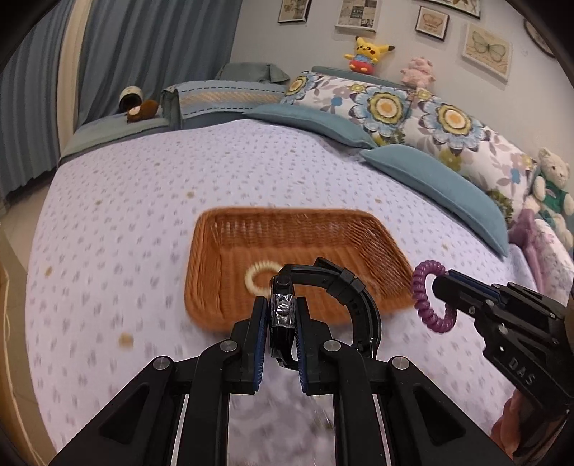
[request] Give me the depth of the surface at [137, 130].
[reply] Maybe 89.2 cm.
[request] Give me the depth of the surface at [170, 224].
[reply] Maybe 35.7 cm.
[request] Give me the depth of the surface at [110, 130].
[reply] Maybe 84.4 cm.
